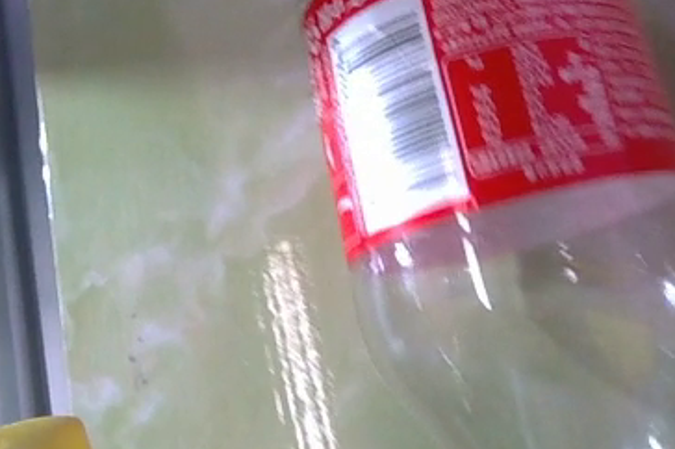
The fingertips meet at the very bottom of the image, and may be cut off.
From the jaws, how far left or right is the label near x=483, y=65? Report lengths in mm. Format: JSON Positive means right.
Answer: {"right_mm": 6}
In the wrist camera image, what side-to-side and up-down translation aligns the tool tip with the bottle near x=503, y=162? Report lengths in mm. Format: JSON Use signs: + is right and up.
Answer: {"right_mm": 9, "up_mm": 26}
Is the gripper going to be short of the bottle near x=503, y=162 even after moving 50 millimeters in the direction it points? Format: JSON
Answer: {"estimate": false}
